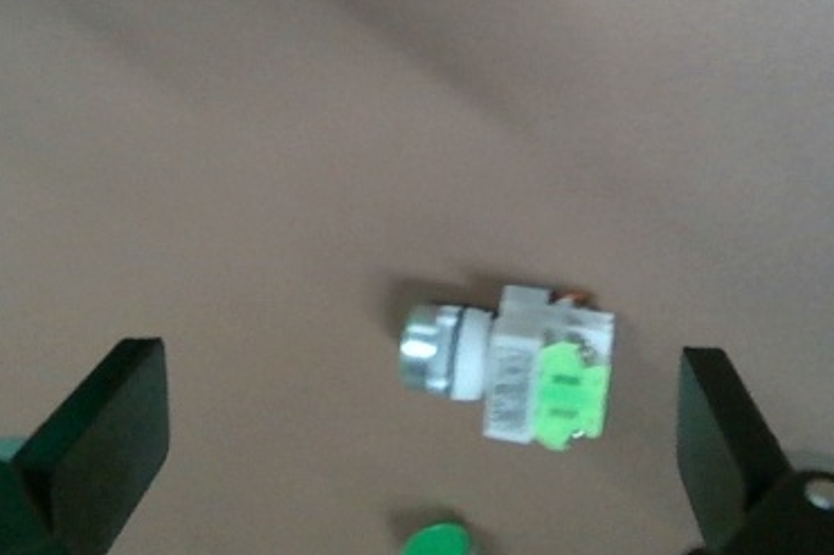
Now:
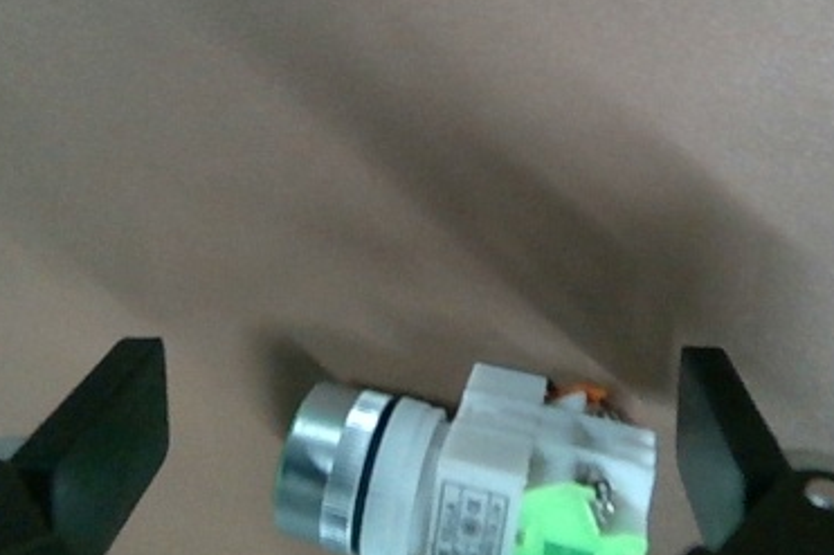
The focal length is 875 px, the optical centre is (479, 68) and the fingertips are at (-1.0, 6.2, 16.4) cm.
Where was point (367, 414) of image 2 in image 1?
[449, 317]
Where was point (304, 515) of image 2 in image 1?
[417, 375]
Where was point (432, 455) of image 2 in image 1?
[488, 336]
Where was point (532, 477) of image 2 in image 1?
[545, 341]
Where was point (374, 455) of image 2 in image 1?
[456, 338]
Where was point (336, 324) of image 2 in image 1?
[422, 269]
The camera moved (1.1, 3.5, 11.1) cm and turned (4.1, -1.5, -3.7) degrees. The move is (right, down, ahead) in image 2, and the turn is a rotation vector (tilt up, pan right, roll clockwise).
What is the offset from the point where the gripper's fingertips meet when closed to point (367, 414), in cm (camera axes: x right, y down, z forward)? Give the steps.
In image 1: (449, 317)
Lens distortion: small
Without the rotation = (449, 317) rotated by (-4.1, 1.5, 3.7) degrees = (453, 384)
Shift in x = 453 - 367 = 86 px
Pixels from centre = 453 - 479 = -26 px
Depth = (focal length · move right - pixels from centre · move ahead) / shift = (875 · 1.1 - (-26) · 11.1) / 86 = (962.5 - (-288.6)) / 86 = 1251.1 / 86 = 14.5 cm
Right of the camera = (x - centre x) · depth / focal length = (367 - 479) · 14.5 / 875 = -1.9 cm
Down from the camera = (y - centre y) · depth / focal length = (414 - 68) · 14.5 / 875 = 5.7 cm
From the fingertips = (right, down, depth) - fingertips = (-1.9, 5.7, 14.5) - (-1.0, 6.2, 16.4) = (-0.9, -0.5, -1.9) cm
Is that point where the fingertips would close? yes
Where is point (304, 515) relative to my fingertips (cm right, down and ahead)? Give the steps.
In image 1: (417, 375)
Lens distortion: small
Without the rotation = (417, 375) rotated by (-4.1, 1.5, 3.7) degrees = (416, 442)
Shift in x = 416 - 304 = 112 px
Pixels from centre = 416 - 479 = -63 px
Depth = (focal length · move right - pixels from centre · move ahead) / shift = (875 · 1.1 - (-63) · 11.1) / 112 = (962.5 - (-699.3)) / 112 = 1661.8 / 112 = 14.8 cm
Right of the camera = (x - centre x) · depth / focal length = (304 - 479) · 14.8 / 875 = -3.0 cm
Down from the camera = (y - centre y) · depth / focal length = (515 - 68) · 14.8 / 875 = 7.6 cm
From the fingertips = (right, down, depth) - fingertips = (-3.0, 7.6, 14.8) - (-1.0, 6.2, 16.4) = (-2.0, 1.4, -1.6) cm
Is that point where the fingertips would close? maybe
